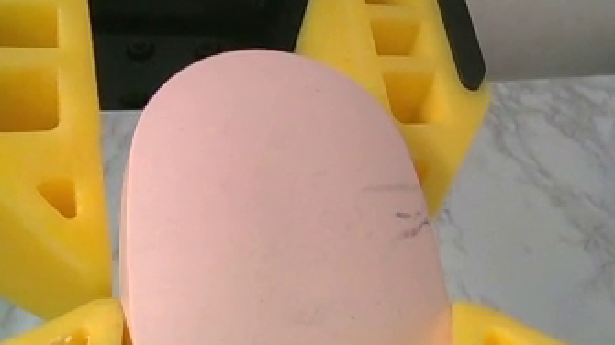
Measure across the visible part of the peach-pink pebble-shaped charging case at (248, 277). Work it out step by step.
Real size ≈ 3.9 cm
Opposite edges: (122, 277), (441, 277)
Size in pixels = 441 - 122 = 319 px
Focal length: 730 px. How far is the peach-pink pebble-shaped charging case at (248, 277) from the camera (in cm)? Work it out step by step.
Distance from the camera = focal length × real size / size in pixels = 730 × 3.9 / 319 = 8.9 cm
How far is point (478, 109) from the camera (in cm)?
12.6
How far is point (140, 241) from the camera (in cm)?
8.7
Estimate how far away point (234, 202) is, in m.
0.091
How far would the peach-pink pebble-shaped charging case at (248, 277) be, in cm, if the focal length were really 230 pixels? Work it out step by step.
Distance from the camera = focal length × real size / size in pixels = 230 × 3.9 / 319 = 2.8 cm
